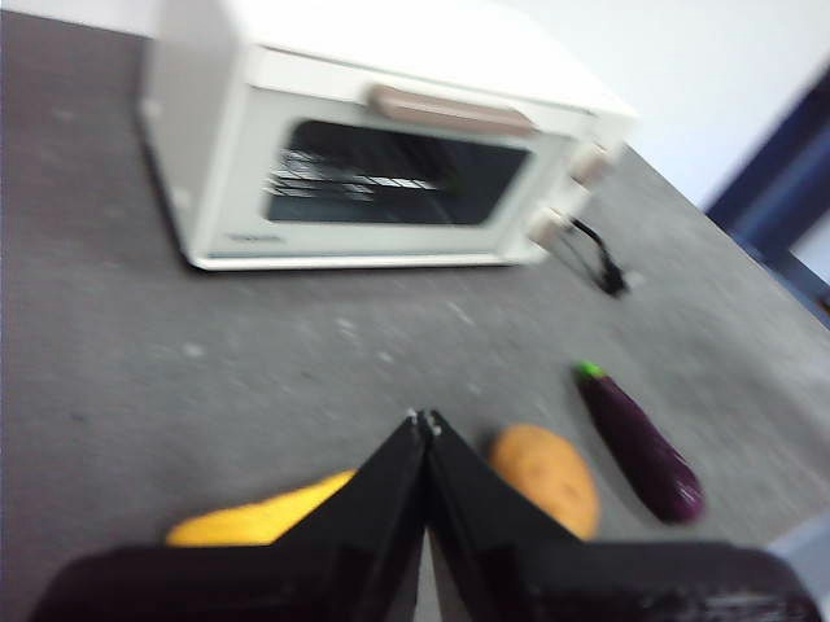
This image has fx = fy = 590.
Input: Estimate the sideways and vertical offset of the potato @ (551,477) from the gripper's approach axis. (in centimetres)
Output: right: 8.3 cm and down: 16.9 cm
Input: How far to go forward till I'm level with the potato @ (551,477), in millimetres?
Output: around 223 mm
